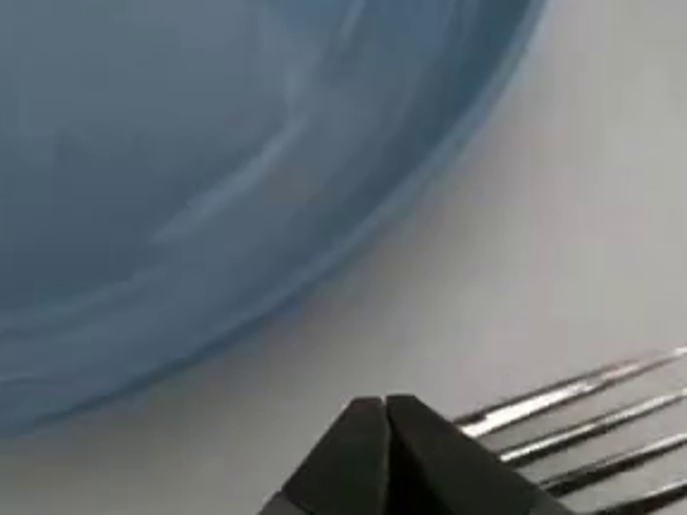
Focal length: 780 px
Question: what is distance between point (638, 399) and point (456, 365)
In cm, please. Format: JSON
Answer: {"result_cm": 3.2}

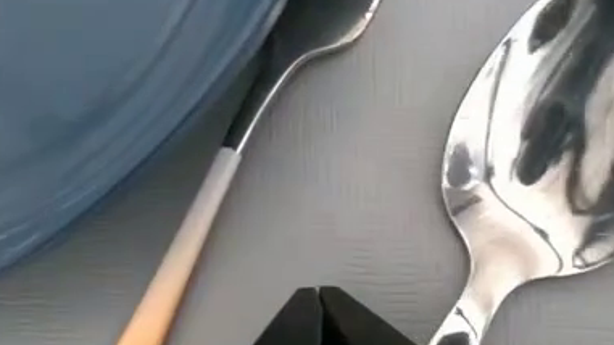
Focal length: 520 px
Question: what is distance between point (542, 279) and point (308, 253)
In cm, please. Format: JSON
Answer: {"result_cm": 4.7}

